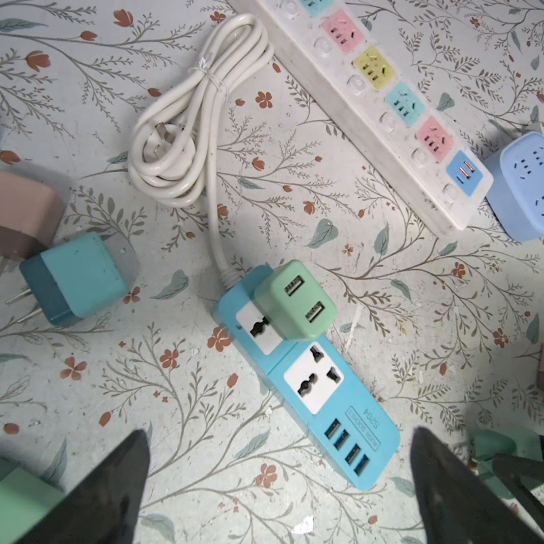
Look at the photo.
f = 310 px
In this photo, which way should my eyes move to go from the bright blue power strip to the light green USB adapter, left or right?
Left.

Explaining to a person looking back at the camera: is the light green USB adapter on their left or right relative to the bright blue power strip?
Right.

